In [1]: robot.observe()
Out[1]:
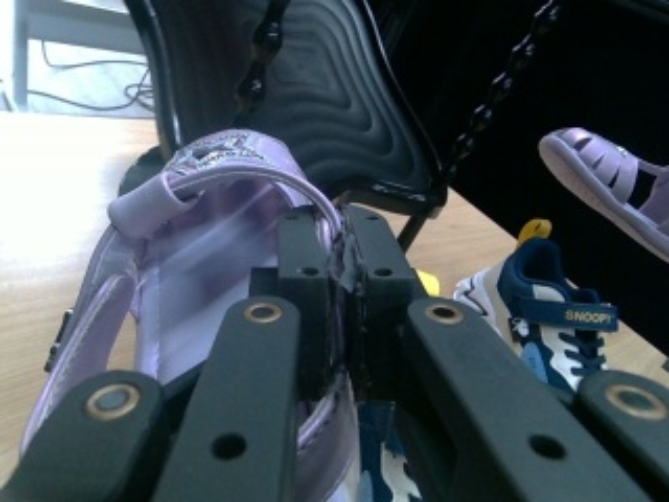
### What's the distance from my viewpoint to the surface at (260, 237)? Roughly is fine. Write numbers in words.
fourteen centimetres

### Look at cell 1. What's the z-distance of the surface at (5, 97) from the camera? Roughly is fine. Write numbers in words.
one hundred fifty-four centimetres

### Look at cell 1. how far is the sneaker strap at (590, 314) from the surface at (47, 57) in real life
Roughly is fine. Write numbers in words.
two hundred thirty-three centimetres

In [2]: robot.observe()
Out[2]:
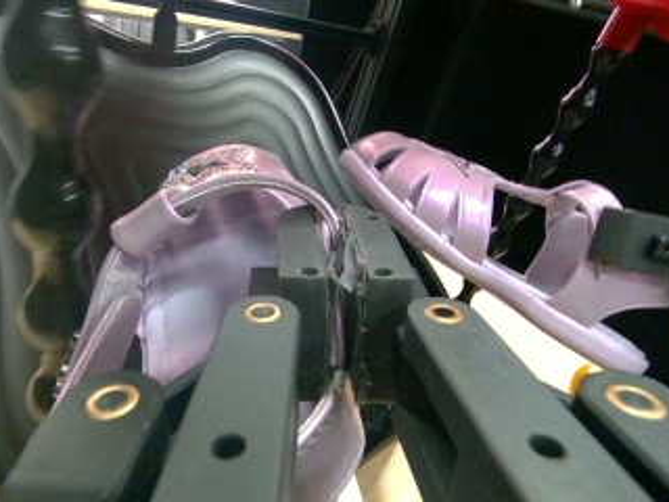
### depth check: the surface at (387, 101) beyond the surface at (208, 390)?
yes

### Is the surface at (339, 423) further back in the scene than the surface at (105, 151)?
no

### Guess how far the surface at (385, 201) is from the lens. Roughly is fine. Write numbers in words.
twenty-one centimetres

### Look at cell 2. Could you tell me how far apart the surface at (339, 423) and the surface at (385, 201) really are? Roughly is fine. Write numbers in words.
thirteen centimetres

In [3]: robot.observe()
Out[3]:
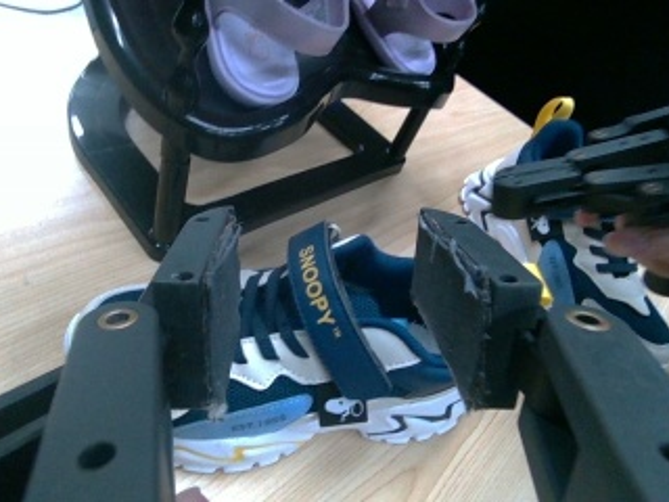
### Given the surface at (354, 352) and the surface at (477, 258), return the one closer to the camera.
the surface at (477, 258)

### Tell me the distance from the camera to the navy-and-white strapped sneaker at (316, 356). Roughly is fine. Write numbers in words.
nineteen centimetres

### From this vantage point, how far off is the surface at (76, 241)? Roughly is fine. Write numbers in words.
twenty-seven centimetres

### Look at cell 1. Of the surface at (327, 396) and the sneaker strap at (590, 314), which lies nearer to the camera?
the surface at (327, 396)

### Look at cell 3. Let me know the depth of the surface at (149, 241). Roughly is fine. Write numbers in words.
twenty-eight centimetres

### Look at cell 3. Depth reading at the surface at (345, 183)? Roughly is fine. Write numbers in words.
thirty-nine centimetres

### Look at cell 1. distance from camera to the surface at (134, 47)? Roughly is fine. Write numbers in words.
one hundred seventy centimetres

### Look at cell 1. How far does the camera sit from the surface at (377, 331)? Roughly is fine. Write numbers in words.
nine centimetres

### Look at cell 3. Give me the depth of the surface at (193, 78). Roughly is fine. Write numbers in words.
twenty-one centimetres

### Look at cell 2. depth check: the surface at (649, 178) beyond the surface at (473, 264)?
yes

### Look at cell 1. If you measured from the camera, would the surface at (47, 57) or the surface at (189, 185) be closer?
the surface at (189, 185)

